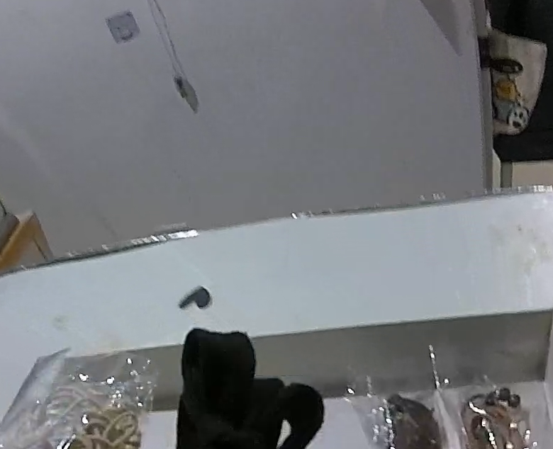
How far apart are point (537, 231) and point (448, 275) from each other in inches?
3.77

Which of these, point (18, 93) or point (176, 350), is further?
point (18, 93)

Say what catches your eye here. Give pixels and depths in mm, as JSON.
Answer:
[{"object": "tray", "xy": [376, 340], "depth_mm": 296}]

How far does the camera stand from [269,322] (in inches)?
15.12

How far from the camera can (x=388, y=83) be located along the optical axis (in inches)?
40.37

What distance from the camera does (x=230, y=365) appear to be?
13.3cm

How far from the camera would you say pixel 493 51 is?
3.327ft

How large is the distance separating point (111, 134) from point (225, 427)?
109.0cm

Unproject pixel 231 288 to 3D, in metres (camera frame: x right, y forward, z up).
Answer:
(-0.037, 0.427, -0.052)

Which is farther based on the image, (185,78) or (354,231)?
(185,78)

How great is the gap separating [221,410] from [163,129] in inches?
41.01

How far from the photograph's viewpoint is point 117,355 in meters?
0.317

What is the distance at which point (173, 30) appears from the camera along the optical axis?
0.988m

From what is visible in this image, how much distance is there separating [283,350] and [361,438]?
7.0 centimetres

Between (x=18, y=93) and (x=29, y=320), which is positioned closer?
(x=29, y=320)

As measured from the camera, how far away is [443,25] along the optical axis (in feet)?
3.102

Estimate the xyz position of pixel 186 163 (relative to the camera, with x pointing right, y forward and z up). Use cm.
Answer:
(-19.6, 115.3, 13.9)

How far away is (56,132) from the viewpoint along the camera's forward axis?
3.678ft
